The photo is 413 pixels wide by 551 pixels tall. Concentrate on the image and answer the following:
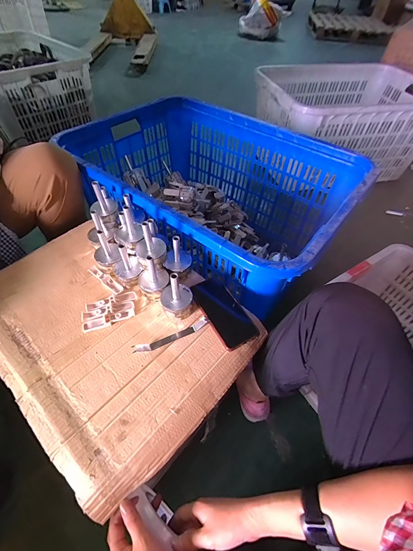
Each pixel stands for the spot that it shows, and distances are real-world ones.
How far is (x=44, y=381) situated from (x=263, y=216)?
3.162 ft

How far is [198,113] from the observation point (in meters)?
1.034

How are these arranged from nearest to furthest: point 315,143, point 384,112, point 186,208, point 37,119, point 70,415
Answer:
point 70,415
point 315,143
point 186,208
point 384,112
point 37,119

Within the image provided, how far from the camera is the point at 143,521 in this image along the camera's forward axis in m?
0.374

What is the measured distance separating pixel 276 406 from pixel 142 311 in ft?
1.470

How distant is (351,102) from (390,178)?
500mm

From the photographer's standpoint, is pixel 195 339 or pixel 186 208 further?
pixel 186 208

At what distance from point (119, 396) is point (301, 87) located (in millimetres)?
1785

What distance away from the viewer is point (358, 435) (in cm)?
35.4

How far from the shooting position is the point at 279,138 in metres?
0.896

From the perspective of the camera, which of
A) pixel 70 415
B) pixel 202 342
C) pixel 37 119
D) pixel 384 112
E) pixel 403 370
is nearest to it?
pixel 403 370

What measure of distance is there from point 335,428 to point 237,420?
38.1cm

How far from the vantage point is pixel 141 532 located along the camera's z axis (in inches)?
14.09

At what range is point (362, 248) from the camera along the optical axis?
117.1 cm

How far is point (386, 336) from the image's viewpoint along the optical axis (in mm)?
343

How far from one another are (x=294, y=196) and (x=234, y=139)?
31.0 centimetres

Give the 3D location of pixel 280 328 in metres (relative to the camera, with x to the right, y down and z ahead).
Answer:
(0.140, 0.101, 0.513)

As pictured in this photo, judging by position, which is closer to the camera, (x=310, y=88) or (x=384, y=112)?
(x=384, y=112)

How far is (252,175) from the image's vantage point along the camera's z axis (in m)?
1.064

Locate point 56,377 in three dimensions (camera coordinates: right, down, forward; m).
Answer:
(-0.258, 0.176, 0.462)

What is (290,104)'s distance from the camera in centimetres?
107.4

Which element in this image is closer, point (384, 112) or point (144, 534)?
point (144, 534)

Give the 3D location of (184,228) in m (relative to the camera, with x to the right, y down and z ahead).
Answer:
(-0.046, -0.099, 0.565)
